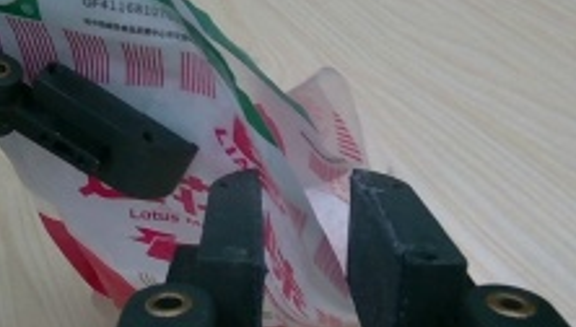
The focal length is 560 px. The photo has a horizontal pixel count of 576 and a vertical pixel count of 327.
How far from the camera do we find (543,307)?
0.234 ft

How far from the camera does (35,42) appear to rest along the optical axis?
12.6cm

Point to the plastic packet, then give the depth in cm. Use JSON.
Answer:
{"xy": [136, 53], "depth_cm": 12.8}

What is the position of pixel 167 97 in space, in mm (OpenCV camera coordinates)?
(-29, -16, 135)

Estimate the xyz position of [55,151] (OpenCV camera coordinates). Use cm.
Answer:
(-5.5, -0.3, 13.1)

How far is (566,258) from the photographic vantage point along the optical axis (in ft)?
0.86

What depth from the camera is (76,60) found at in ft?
0.42

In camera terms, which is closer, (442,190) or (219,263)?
(219,263)

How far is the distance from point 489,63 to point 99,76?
284 mm

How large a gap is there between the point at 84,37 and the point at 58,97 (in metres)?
0.01

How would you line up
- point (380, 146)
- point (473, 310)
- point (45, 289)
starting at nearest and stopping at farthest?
point (473, 310)
point (45, 289)
point (380, 146)

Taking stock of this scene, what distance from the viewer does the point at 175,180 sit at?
14.0 cm

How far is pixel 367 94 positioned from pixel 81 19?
237 millimetres

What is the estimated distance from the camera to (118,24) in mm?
124

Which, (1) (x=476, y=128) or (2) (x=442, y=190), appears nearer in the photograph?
(2) (x=442, y=190)

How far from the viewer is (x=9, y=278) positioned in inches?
10.19

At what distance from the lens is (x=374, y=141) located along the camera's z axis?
1.034 ft

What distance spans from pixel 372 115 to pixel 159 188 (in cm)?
20.9
